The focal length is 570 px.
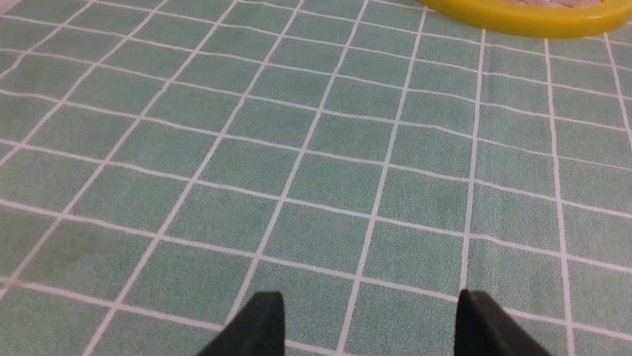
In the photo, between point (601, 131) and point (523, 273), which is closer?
point (523, 273)

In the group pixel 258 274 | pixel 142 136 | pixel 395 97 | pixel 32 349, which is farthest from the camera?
pixel 395 97

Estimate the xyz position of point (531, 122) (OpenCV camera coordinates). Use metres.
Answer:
(0.143, -0.037, 0.372)

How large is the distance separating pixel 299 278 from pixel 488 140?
16.0 cm

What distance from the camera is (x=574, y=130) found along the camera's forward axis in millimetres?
367

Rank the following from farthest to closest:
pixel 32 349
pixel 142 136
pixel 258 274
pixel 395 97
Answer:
1. pixel 395 97
2. pixel 142 136
3. pixel 258 274
4. pixel 32 349

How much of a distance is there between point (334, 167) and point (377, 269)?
0.075 meters

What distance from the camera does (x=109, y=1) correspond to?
45.6 cm

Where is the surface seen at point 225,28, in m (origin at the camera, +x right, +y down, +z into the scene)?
(-0.067, -0.112, 0.437)

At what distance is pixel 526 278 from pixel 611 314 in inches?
1.62

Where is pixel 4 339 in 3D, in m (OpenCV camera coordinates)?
(-0.128, 0.067, 0.243)

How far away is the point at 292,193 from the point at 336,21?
0.199 metres

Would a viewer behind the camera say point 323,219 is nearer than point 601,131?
Yes

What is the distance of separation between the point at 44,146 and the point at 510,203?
263 millimetres

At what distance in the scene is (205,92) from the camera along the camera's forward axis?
0.377 meters

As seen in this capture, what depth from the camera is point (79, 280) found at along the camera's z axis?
0.266 m

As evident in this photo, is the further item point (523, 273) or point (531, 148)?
point (531, 148)

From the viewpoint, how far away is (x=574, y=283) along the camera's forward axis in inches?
10.86

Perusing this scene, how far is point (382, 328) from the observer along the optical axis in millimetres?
254

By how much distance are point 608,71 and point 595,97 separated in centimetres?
4.2

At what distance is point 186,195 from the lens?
309mm

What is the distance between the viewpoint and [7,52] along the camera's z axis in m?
0.397

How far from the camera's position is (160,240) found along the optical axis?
28.5 cm
